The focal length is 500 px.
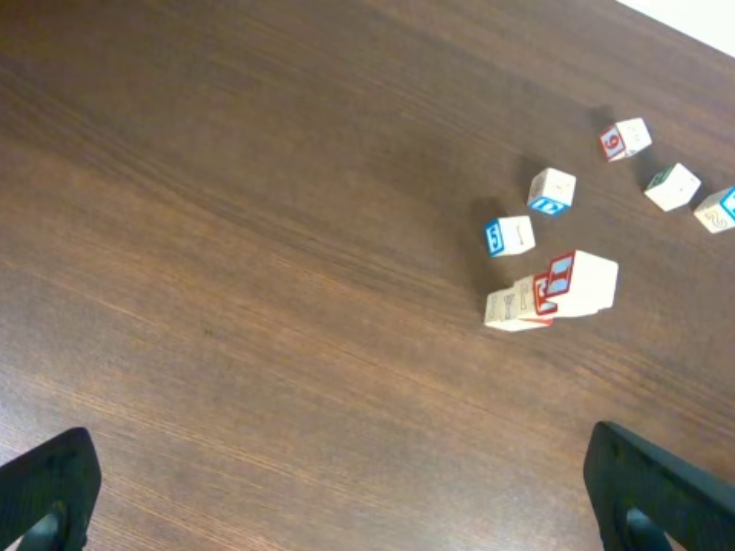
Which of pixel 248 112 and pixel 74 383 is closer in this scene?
pixel 74 383

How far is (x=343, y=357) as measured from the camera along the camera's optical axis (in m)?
0.428

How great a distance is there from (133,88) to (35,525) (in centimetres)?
44.6

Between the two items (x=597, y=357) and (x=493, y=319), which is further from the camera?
(x=597, y=357)

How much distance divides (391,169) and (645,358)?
12.00 inches

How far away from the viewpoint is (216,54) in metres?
0.461

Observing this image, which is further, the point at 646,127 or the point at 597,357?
the point at 646,127

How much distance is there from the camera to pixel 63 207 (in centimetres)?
40.5

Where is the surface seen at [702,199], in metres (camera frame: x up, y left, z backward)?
(0.080, -0.354, -0.538)

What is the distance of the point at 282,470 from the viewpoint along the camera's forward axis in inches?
15.76

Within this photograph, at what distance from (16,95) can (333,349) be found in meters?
0.354

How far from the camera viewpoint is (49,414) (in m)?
0.373

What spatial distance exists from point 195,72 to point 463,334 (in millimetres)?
345

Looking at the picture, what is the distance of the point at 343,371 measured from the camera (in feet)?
1.398

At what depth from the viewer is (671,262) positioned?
1.686ft

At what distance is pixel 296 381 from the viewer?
1.366 feet

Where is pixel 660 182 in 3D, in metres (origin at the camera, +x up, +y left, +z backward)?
(0.092, -0.292, -0.506)

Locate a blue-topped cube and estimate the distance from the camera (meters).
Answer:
[725,207], 0.504 meters
